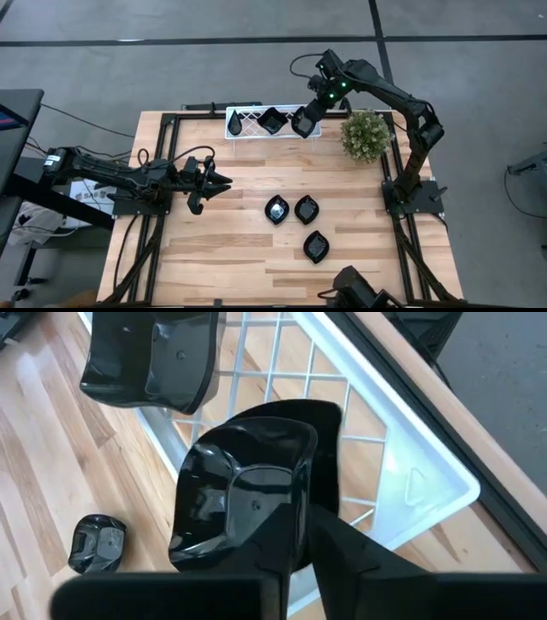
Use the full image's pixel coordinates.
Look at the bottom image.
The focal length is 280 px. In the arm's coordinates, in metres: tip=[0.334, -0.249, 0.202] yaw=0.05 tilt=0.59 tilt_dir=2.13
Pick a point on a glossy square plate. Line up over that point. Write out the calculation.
Glossy square plate: pixel (244, 497)
Spot straight below the gripper: (342, 511)
Error right in the picture ≈ -0.025 m
Error up in the picture ≈ 0.007 m
Picture right, in the arm's axes = (cos(yaw), sin(yaw)) = (cos(0.05), sin(0.05)) = (0.999, 0.050)
Picture up, in the arm's axes = (-sin(yaw), cos(yaw)) = (-0.050, 0.999)
Move = error right × picture right + error up × picture up = -0.025 × (0.999, 0.050) + 0.007 × (-0.050, 0.999) = (-0.025, 0.006) m
Target = tip + move = (0.334, -0.249) + (-0.025, 0.006) = (0.309, -0.243) m
Distance to move = √((-0.025)² + 0.006²) = 0.026 m
Already lined up (within 0.02 m)? 0.026 ≥ 0.02, so no
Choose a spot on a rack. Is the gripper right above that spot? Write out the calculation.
Rack: pixel (402, 497)
Spot straight below the gripper: (342, 511)
Error right in the picture ≈ 0.043 m
Error up in the picture ≈ 0.009 m
Picture right, in the arm's axes = (cos(yaw), sin(yaw)) = (cos(0.05), sin(0.05)) = (0.999, 0.050)
Picture up, in the arm's axes = (-sin(yaw), cos(yaw)) = (-0.050, 0.999)
Move = error right × picture right + error up × picture up = 0.043 × (0.999, 0.050) + 0.009 × (-0.050, 0.999) = (0.043, 0.011) m
Target = tip + move = (0.334, -0.249) + (0.043, 0.011) = (0.377, -0.238) m
Distance to move = √(0.043² + 0.011²) = 0.044 m
Lined up (within 0.02 m)? 0.044 ≥ 0.02, so no
